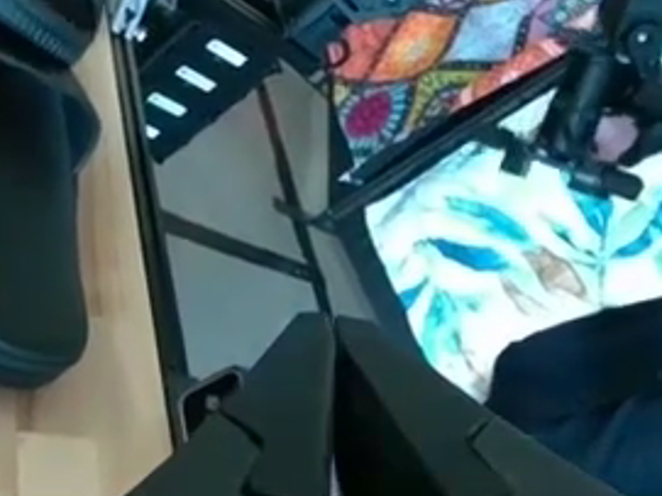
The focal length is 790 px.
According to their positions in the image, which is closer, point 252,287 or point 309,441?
point 309,441

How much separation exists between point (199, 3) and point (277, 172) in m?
1.86

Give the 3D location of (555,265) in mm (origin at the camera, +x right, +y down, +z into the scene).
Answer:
(577, 42, 2102)

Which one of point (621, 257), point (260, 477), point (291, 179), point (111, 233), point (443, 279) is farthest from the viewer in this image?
point (291, 179)

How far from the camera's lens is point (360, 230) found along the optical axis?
2.53 meters

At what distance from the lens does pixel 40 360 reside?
1.142ft

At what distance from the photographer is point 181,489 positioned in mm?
61

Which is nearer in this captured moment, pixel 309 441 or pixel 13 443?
pixel 309 441

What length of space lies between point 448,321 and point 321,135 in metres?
0.91

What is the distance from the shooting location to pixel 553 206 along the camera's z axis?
2.14 m

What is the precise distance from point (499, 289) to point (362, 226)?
528 millimetres

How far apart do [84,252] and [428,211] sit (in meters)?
1.99

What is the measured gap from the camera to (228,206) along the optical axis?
7.302ft

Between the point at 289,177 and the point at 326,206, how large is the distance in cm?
15.5

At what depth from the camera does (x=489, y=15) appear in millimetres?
2500

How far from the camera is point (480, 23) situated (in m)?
2.52

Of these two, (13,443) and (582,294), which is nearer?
(13,443)

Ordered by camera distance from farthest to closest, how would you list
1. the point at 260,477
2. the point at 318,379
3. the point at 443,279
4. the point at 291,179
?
the point at 291,179 → the point at 443,279 → the point at 318,379 → the point at 260,477

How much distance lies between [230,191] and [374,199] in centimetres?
49.4

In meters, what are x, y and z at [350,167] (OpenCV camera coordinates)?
(0.059, -0.269, 2.626)

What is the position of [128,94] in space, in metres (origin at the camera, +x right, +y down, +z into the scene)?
(-0.145, -0.110, 0.552)

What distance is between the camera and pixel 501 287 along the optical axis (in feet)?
7.17

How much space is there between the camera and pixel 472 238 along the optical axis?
2.27 metres
